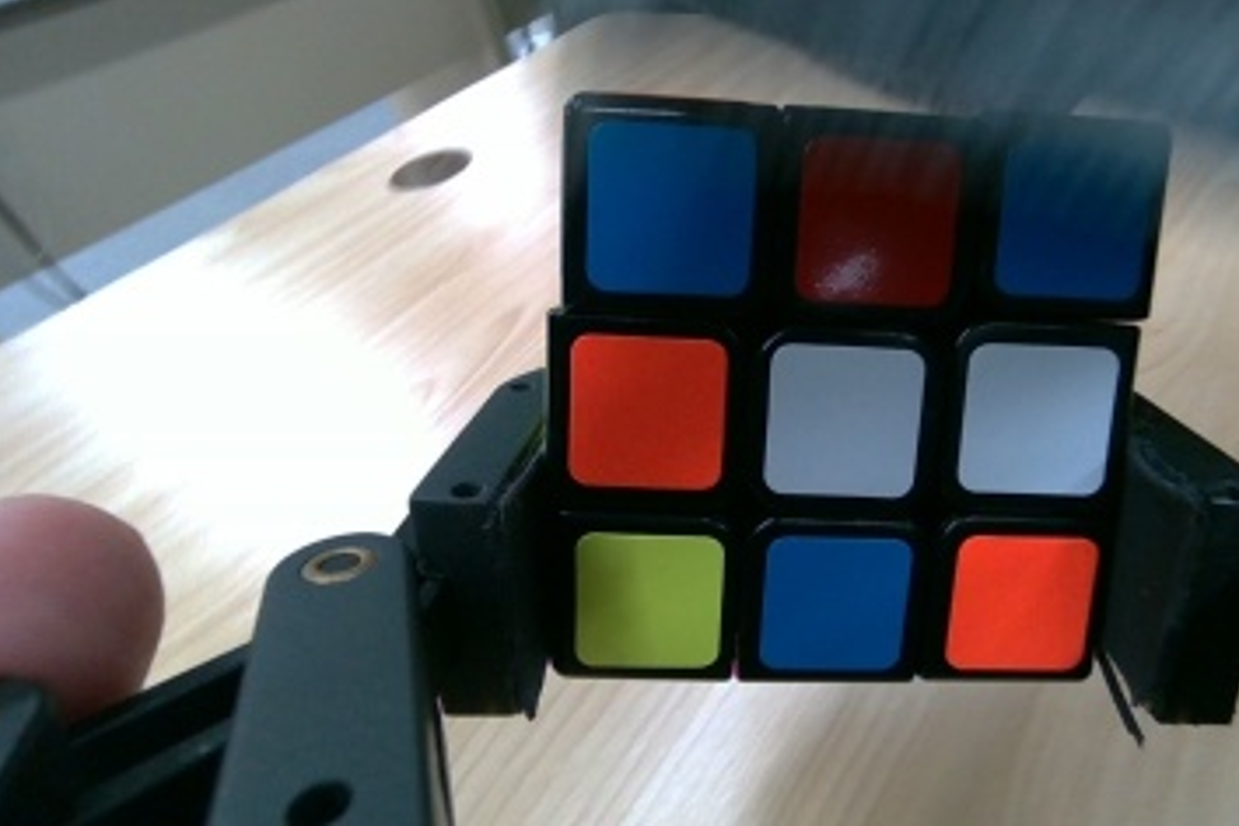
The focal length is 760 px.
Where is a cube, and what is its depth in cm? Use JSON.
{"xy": [852, 390], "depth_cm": 8.2}
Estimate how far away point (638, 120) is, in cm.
7.6
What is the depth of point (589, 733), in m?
0.177
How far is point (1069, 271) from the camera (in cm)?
8.0
